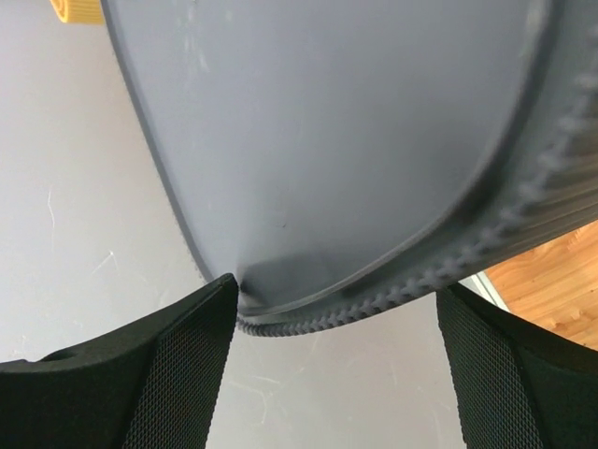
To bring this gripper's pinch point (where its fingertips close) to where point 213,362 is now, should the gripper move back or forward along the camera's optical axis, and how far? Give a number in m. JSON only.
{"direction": "back", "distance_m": 0.028}

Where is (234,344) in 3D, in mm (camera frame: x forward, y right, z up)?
(365, -57, -107)

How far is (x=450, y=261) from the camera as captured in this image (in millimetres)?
74

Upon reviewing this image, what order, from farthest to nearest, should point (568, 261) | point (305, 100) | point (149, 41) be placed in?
point (568, 261), point (149, 41), point (305, 100)

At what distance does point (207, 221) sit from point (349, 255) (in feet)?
0.276

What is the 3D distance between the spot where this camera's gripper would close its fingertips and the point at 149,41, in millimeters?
129

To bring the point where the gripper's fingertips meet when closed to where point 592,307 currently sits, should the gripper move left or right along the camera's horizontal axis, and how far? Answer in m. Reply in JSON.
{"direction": "right", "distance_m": 0.241}

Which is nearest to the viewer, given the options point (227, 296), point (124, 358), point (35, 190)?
point (124, 358)

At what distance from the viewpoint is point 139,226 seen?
0.391 meters

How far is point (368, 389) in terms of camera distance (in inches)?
15.00

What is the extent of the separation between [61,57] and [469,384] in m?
0.509

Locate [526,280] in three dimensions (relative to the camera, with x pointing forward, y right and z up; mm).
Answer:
(371, 221, -54)

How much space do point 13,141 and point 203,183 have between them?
323mm

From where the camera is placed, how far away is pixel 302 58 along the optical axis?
0.103 m

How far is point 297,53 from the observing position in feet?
0.341

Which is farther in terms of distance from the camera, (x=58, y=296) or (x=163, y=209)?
(x=163, y=209)

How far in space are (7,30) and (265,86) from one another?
0.471 m

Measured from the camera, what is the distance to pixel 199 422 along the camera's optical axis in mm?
110

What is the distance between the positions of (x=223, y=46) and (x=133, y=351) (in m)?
0.096

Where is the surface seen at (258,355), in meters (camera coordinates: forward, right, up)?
(0.366, -0.035, -0.118)

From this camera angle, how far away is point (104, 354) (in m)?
0.075

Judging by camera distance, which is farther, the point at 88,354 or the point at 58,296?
the point at 58,296

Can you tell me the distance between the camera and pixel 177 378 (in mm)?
95

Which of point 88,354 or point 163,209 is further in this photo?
point 163,209

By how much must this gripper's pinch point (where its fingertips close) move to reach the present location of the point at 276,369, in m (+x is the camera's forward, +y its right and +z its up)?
(0.217, -0.034, -0.110)

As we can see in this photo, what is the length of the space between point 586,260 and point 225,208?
0.317 meters

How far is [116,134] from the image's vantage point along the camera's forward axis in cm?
43.0
